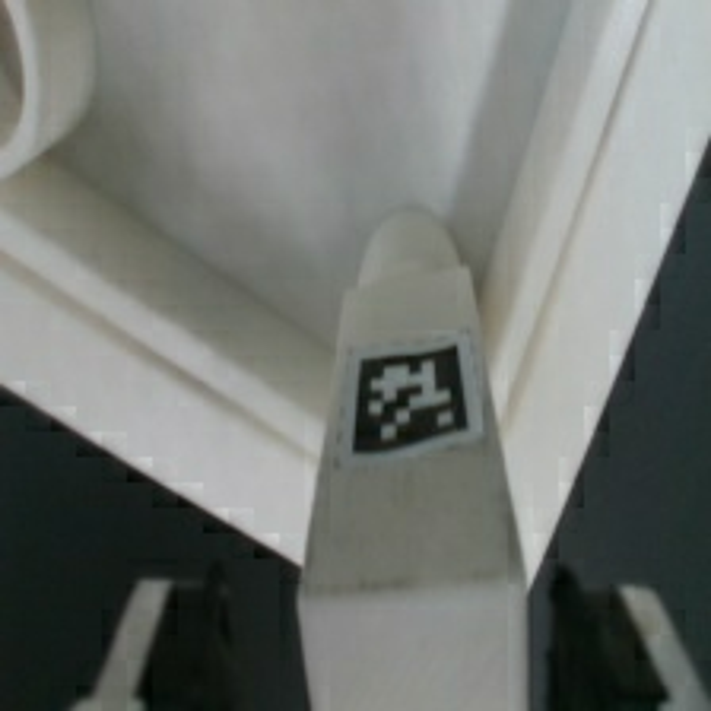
Operator: Find a leg and give the pixel.
Robot: (x=411, y=445)
Operator: Find the distance between the surface at (x=668, y=411) and the camera. Use m. Digits only.
Robot: 0.162
Operator: Work out which of the surface at (x=436, y=541) and the surface at (x=353, y=299) is closer to the camera.
Robot: surface at (x=436, y=541)
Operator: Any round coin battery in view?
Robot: nope
